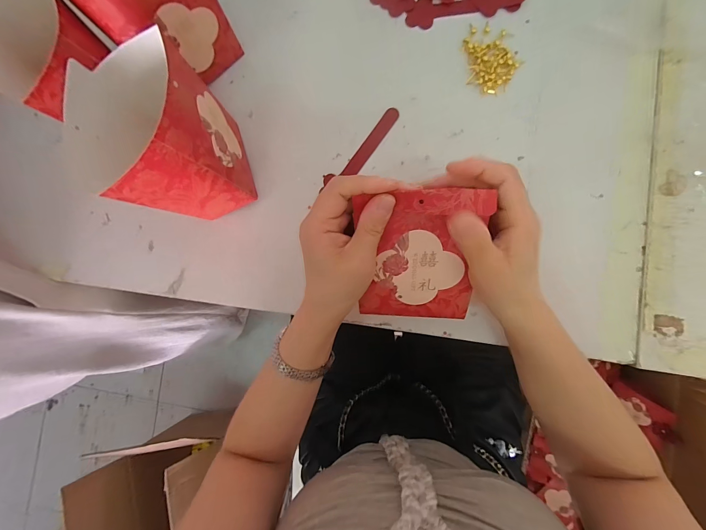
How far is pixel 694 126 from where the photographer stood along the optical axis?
1.011 feet

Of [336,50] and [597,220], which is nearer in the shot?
[597,220]

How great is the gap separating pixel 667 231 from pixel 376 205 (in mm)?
304

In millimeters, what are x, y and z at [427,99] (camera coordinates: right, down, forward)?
(83, -184, 343)

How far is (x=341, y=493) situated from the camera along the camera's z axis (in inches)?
9.70

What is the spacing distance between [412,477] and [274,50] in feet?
1.55

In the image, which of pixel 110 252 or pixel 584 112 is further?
pixel 110 252

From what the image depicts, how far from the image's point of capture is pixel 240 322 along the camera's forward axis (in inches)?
37.53

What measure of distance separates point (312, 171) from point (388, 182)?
16.9cm

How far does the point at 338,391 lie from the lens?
50.7 cm

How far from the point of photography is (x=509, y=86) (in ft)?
1.09

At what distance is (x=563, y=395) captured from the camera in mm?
272

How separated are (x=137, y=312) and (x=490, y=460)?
0.57 m

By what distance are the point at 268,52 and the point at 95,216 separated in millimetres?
294

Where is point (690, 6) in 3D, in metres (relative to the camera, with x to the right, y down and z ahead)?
(0.332, -0.254, 0.304)

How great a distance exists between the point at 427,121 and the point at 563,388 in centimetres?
29.4

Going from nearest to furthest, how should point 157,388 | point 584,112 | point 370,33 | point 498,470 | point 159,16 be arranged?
point 159,16 < point 584,112 < point 370,33 < point 498,470 < point 157,388

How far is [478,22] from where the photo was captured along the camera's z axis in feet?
1.12

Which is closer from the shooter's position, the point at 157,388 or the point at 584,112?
the point at 584,112

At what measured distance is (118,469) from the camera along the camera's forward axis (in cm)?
80.0

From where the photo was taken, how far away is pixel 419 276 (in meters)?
0.26

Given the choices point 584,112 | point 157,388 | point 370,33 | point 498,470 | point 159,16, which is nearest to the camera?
point 159,16

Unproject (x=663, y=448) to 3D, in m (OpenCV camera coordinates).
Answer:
(0.717, 0.424, 0.714)
